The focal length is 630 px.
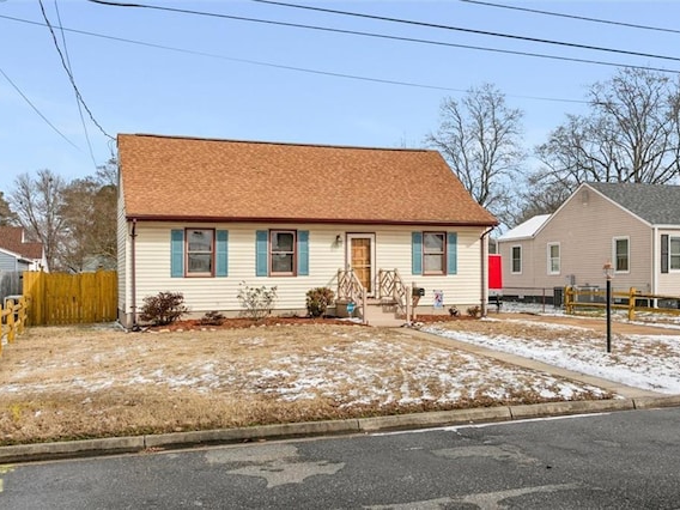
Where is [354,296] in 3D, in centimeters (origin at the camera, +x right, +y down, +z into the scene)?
(45, 124, 1885)

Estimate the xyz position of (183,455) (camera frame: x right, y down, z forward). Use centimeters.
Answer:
(-155, 198, 620)

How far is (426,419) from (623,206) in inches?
872

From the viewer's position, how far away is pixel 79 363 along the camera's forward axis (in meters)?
10.9

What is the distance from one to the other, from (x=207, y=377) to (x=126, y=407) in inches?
79.3

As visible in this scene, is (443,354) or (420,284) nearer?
(443,354)

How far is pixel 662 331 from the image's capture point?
16.7 m

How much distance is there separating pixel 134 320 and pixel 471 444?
13092 mm

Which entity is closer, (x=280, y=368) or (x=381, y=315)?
(x=280, y=368)

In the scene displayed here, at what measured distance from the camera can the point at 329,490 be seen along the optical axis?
5058mm

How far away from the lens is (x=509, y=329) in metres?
16.5

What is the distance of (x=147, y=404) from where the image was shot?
768cm

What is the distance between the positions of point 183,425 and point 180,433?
21cm

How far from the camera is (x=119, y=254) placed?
20.9 meters

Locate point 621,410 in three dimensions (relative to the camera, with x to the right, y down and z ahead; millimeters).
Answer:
(3755, 2065, 8404)

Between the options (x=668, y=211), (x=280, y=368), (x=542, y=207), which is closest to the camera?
(x=280, y=368)

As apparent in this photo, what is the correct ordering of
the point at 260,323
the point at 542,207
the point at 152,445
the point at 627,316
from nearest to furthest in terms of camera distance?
the point at 152,445, the point at 260,323, the point at 627,316, the point at 542,207

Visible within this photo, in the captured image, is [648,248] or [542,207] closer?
[648,248]

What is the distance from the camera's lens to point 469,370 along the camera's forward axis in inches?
399

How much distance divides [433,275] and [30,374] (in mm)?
13352

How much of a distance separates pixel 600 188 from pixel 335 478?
85.2 feet

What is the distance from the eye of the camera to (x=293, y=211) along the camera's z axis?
19034mm

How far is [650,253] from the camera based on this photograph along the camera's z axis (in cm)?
2509
